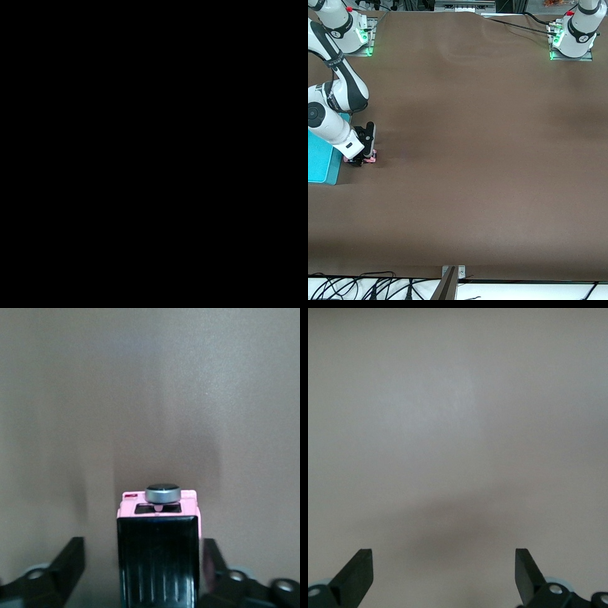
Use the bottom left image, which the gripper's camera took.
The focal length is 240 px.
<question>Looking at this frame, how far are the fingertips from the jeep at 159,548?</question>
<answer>about 4.3 centimetres</answer>
